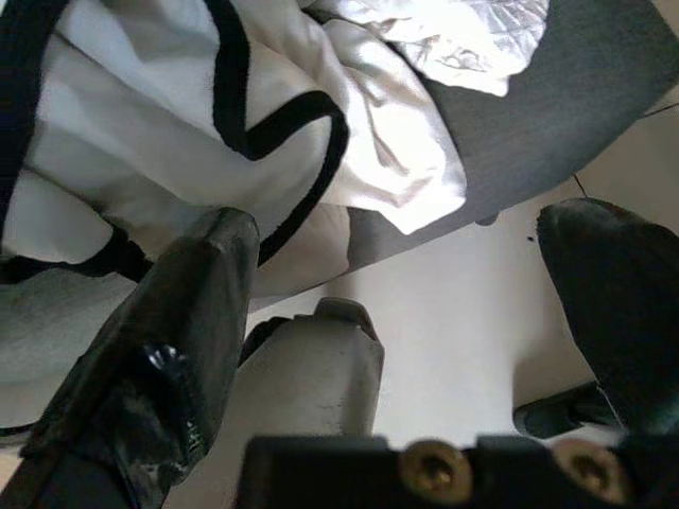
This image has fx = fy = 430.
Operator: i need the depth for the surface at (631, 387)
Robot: 0.072 metres
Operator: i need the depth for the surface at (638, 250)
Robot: 0.071 metres
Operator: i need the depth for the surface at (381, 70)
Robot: 0.223 metres
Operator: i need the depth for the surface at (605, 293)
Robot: 0.078 metres
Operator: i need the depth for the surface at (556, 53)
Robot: 0.234 metres
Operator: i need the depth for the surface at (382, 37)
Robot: 0.220 metres
